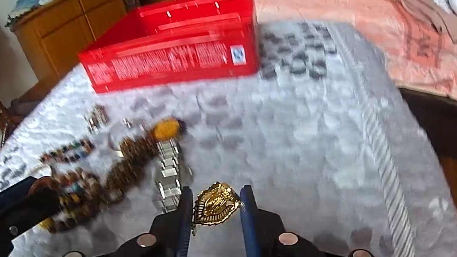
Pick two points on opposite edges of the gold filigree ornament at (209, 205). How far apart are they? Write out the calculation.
Real span ≈ 1.9 cm
Endpoints: (200, 193), (223, 222)
Span in the image = √((223 − 200)² + (222 − 193)²) = 37 px
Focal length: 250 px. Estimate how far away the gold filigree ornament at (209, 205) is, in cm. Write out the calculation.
Distance from the camera = focal length × real span ÷ span in the image = 250 × 1.9 ÷ 37 = 12.8 cm
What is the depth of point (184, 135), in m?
0.239
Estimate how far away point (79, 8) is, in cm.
138.1
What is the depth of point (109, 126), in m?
0.276
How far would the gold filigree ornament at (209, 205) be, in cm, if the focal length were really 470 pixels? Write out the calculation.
Distance from the camera = focal length × real span ÷ span in the image = 470 × 1.9 ÷ 37 = 24.1 cm
